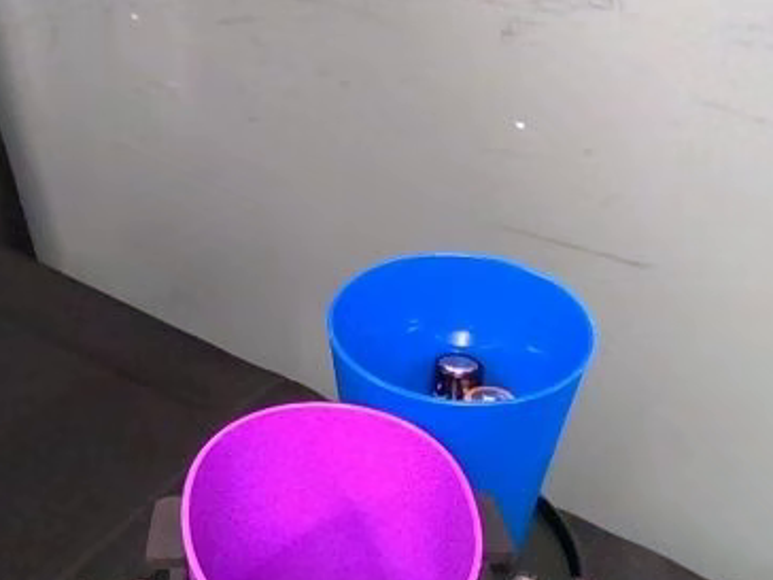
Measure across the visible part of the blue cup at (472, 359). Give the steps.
True size ≈ 6.5 cm
Edges: (365, 270), (559, 431)
Size in pixels = √((559 − 365)² + (431 − 270)²) = 252 px
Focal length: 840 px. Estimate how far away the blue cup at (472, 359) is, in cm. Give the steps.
Depth = focal length × true size ÷ size in pixels = 840 × 6.5 ÷ 252 = 21.7 cm
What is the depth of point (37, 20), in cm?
92.6
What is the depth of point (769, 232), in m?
0.547
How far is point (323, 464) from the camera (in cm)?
14.5
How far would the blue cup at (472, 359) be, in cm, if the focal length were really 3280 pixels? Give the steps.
Depth = focal length × true size ÷ size in pixels = 3280 × 6.5 ÷ 252 = 84.6 cm
